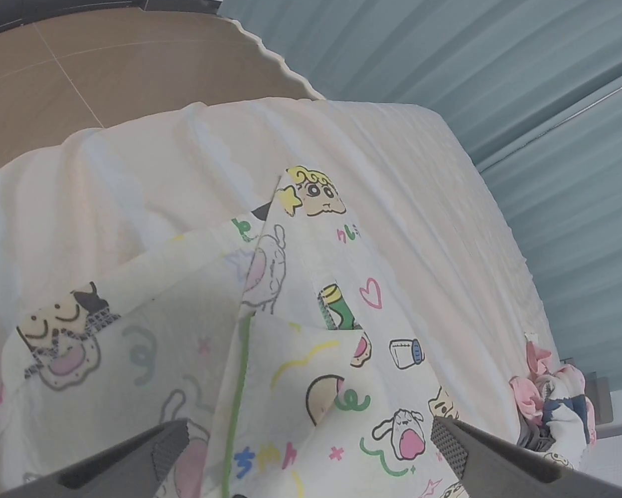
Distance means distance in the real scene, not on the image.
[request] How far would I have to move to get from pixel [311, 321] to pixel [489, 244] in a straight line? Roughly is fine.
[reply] 503mm
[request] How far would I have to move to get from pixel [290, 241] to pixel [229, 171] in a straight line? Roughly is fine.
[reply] 62mm
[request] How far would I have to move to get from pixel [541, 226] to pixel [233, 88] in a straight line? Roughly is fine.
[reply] 1434mm
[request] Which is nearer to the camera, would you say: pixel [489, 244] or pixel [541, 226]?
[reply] pixel [489, 244]
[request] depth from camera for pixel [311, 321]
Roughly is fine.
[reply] 140mm
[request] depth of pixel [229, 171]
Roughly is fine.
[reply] 164mm
